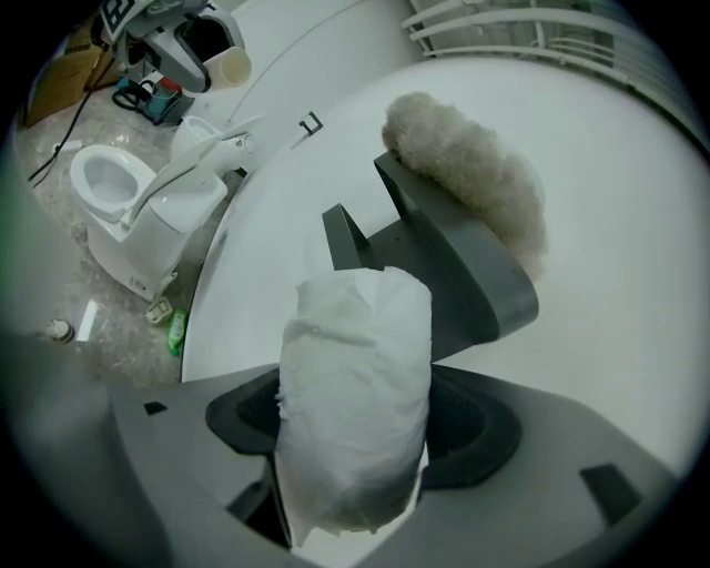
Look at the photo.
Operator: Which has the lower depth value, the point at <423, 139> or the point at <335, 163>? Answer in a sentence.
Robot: The closer one is the point at <423, 139>.
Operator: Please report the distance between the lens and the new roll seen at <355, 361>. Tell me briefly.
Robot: 7.2 cm from the camera.
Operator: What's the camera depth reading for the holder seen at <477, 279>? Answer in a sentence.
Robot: The holder seen at <477, 279> sits about 6.2 cm away.
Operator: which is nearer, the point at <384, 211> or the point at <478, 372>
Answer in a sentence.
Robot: It's the point at <478, 372>.
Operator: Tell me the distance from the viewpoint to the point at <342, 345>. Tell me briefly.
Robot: Approximately 7.4 cm.
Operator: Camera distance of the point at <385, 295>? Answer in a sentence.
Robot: The point at <385, 295> sits about 8.4 cm away.
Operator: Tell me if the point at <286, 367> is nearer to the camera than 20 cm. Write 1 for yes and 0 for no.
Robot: 1
